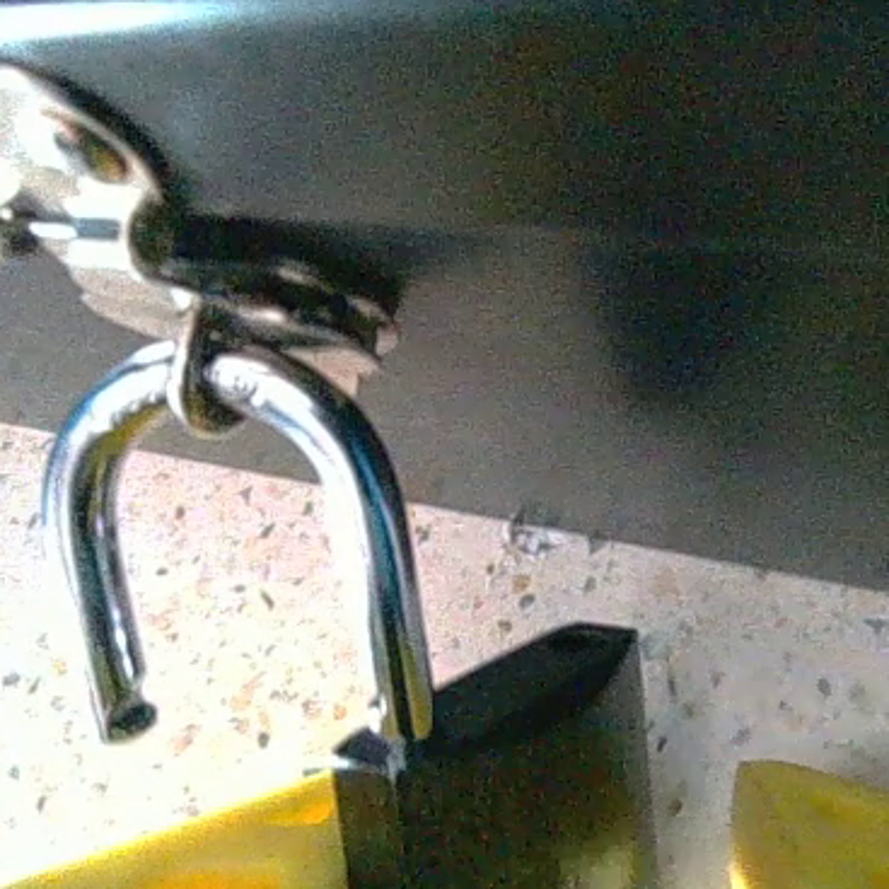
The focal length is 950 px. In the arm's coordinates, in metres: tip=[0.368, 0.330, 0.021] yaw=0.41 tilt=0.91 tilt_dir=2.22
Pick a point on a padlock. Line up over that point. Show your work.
Padlock: pixel (506, 803)
Going straight down, the gripper lands at: (568, 810)
Offset right in the image ≈ 0.001 m
Offset up in the image ≈ -0.002 m
Image right, in the arm's axes = (cos(yaw), sin(yaw)) = (cos(0.41), sin(0.41)) = (0.917, 0.399)
Image up, in the arm's axes = (-sin(yaw), cos(yaw)) = (-0.399, 0.917)
Move = offset right · image right + offset up · image up = 0.001 · (0.917, 0.399) + (-0.002) · (-0.399, 0.917) = (0.002, -0.001) m
Target = tip + move = (0.368, 0.330) + (0.002, -0.001) = (0.370, 0.329) m
Distance to move = √(0.002² + (-0.001)²) = 0.002 m
Already lined up (within 0.02 m)? 0.002 < 0.02, so yes
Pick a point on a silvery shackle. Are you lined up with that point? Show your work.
Silvery shackle: pixel (387, 559)
Going straight down, the gripper lands at: (568, 810)
Offset right in the image ≈ -0.001 m
Offset up in the image ≈ 0.013 m
Image right, in the arm's axes = (cos(yaw), sin(yaw)) = (cos(0.41), sin(0.41)) = (0.917, 0.399)
Image up, in the arm's axes = (-sin(yaw), cos(yaw)) = (-0.399, 0.917)
Move = offset right · image right + offset up · image up = -0.001 · (0.917, 0.399) + 0.013 · (-0.399, 0.917) = (-0.006, 0.012) m
Target = tip + move = (0.368, 0.330) + (-0.006, 0.012) = (0.362, 0.342) m
Distance to move = √((-0.006)² + 0.012²) = 0.013 m
Lined up (within 0.02 m)? 0.013 < 0.02, so yes
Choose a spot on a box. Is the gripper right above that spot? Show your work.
Box: pixel (793, 136)
Going straight down, the gripper lands at: (568, 810)
Offset right in the image ≈ 0.029 m
Offset up in the image ≈ 0.022 m
Image right, in the arm's axes = (cos(yaw), sin(yaw)) = (cos(0.41), sin(0.41)) = (0.917, 0.399)
Image up, in the arm's axes = (-sin(yaw), cos(yaw)) = (-0.399, 0.917)
Move = offset right · image right + offset up · image up = 0.029 · (0.917, 0.399) + 0.022 · (-0.399, 0.917) = (0.018, 0.032) m
Target = tip + move = (0.368, 0.330) + (0.018, 0.032) = (0.386, 0.362) m
Distance to move = √(0.018² + 0.032²) = 0.037 m
Lined up (within 0.02 m)? 0.037 ≥ 0.02, so no
